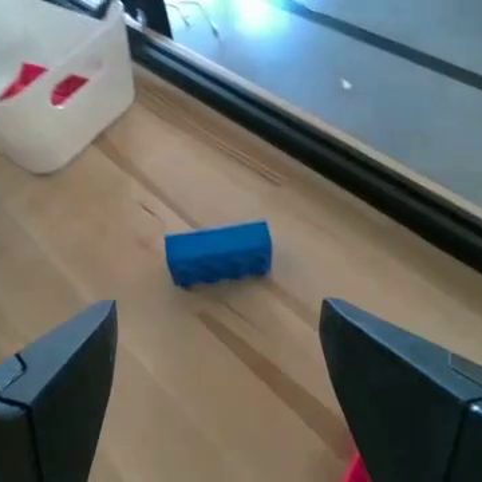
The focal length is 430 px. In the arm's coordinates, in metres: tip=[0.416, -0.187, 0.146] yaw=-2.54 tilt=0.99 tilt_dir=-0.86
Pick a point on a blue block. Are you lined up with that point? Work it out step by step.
Blue block: pixel (217, 252)
Where the gripper would land if it went straight down: (251, 438)
Error right in the picture ≈ -0.010 m
Error up in the picture ≈ 0.097 m
Picture right, in the arm's axes = (cos(yaw), sin(yaw)) = (cos(-2.54), sin(-2.54)) = (-0.824, -0.566)
Picture up, in the arm's axes = (-sin(yaw), cos(yaw)) = (0.566, -0.824)
Move = error right * picture right + error up * picture up = -0.010 * (-0.824, -0.566) + 0.097 * (0.566, -0.824) = (0.063, -0.074) m
New position = tip + move = (0.416, -0.187) + (0.063, -0.074) = (0.479, -0.261) m
Length of the move = sqrt(0.063^2 + (-0.074)^2) = 0.097 m
Lined up (within 0.02 m)? 0.097 >= 0.02, so no
